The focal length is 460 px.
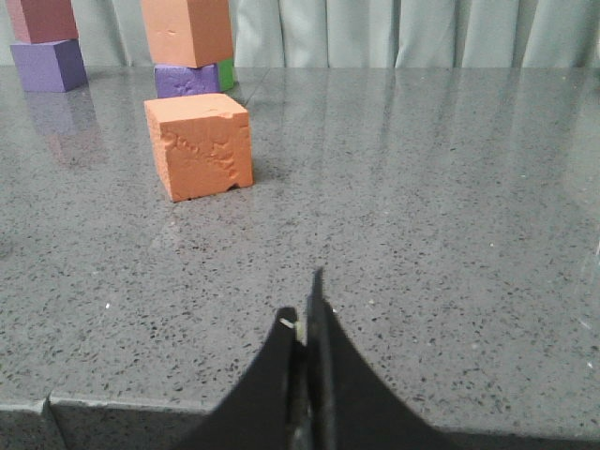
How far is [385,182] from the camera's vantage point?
0.36 meters

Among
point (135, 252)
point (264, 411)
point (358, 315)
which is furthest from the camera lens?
point (135, 252)

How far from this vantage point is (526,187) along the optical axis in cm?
34.8

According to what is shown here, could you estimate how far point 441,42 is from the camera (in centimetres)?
69.8

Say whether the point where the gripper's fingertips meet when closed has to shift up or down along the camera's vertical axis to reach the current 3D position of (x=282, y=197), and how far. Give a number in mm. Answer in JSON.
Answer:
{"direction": "up", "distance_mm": 44}

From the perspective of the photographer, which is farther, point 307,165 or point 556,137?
point 556,137

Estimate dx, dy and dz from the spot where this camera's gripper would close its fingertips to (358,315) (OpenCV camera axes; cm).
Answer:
(2.7, 1.8, 11.0)

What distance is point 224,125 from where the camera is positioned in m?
0.33

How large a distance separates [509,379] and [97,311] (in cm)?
19.3

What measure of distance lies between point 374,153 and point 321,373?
0.34m

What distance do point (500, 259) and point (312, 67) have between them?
1.762 ft

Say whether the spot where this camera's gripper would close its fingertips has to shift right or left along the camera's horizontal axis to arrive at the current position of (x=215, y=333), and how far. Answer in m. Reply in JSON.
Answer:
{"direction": "left", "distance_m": 0.042}

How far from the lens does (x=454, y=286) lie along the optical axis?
24.5 cm

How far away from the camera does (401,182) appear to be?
35.8cm

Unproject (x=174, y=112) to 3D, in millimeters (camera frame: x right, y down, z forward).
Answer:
(-86, -71, 325)

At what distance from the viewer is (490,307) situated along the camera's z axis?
231 mm

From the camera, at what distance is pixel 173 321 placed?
22.6cm

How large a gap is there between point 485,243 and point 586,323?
0.244ft

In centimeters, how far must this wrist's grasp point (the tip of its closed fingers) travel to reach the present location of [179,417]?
9.7

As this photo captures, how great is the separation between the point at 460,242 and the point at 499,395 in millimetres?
113

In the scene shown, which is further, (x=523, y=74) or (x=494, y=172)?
(x=523, y=74)

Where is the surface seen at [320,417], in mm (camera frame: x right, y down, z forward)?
(4, 35, 81)

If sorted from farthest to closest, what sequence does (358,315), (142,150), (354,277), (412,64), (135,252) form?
(412,64) > (142,150) > (135,252) > (354,277) > (358,315)

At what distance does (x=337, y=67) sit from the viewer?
0.73 meters

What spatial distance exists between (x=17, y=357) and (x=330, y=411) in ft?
0.63

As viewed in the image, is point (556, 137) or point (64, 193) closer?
point (64, 193)

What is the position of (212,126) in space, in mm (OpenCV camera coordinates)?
(-59, -61, 322)
